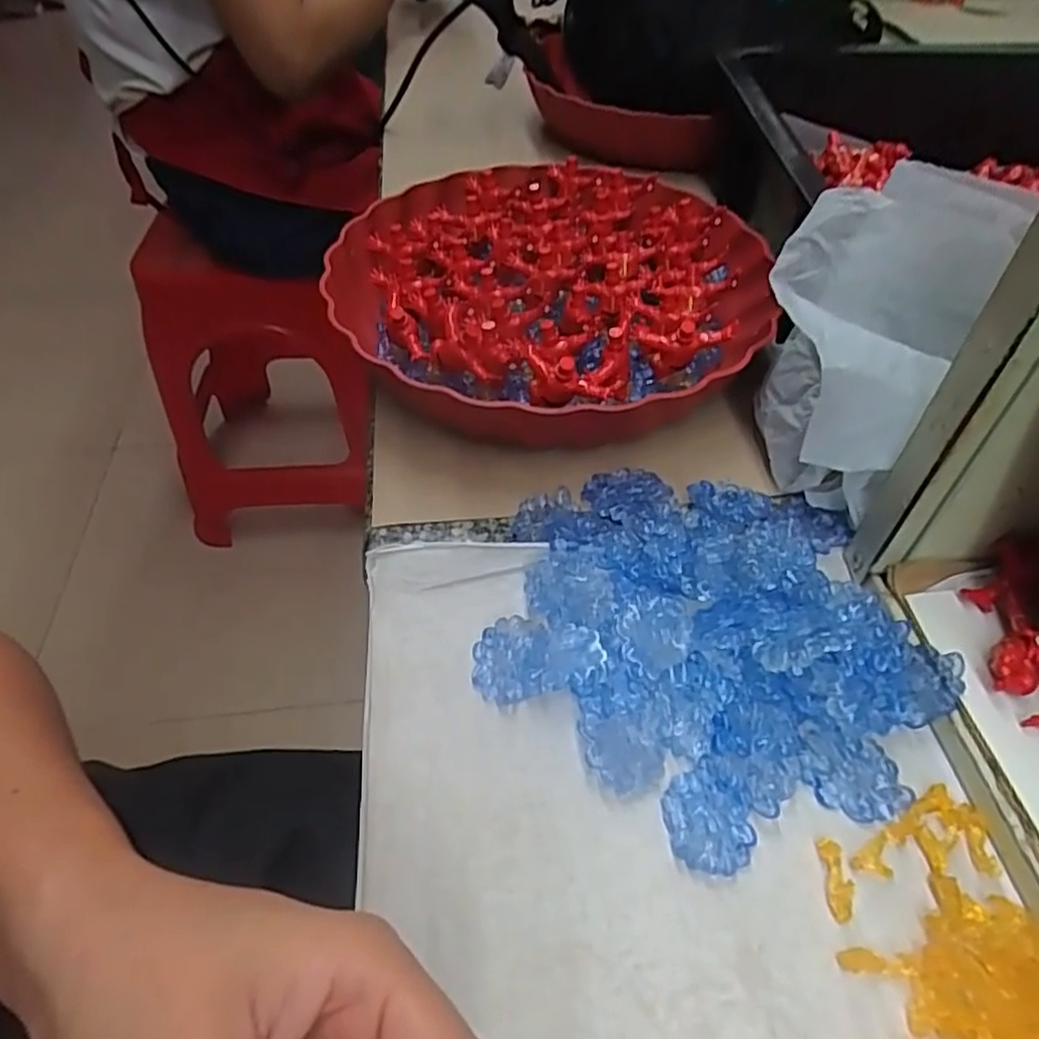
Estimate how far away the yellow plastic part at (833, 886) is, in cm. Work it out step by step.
Endpoints: (829, 838), (845, 924)
Physical span ≈ 2.9 cm
Span in pixels = √((845 - 829)² + (924 - 838)²) = 87 px
Focal length ≈ 700 px
Depth = focal length · physical span / span in pixels = 700 · 2.9 / 87 = 23.3 cm
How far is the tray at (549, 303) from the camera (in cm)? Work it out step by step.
Endpoints: (329, 318), (772, 292)
Physical span ≈ 25.0 cm
Span in pixels = √((772 - 329)² + (318 - 292)²) = 444 px
Depth = focal length · physical span / span in pixels = 700 · 25.0 / 444 = 39.4 cm
